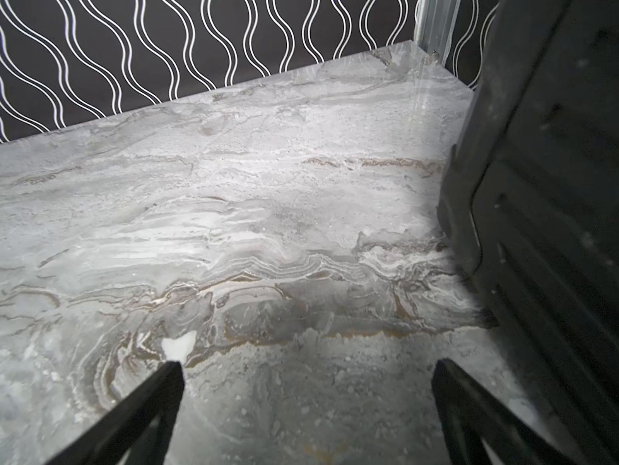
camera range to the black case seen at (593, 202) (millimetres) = 67
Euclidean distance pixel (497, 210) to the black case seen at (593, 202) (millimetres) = 34
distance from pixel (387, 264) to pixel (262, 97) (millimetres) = 257
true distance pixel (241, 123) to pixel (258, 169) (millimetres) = 83
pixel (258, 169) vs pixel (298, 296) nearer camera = pixel (298, 296)
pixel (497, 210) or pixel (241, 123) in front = pixel (497, 210)
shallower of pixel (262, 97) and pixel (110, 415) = pixel (110, 415)
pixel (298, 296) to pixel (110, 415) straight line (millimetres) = 112
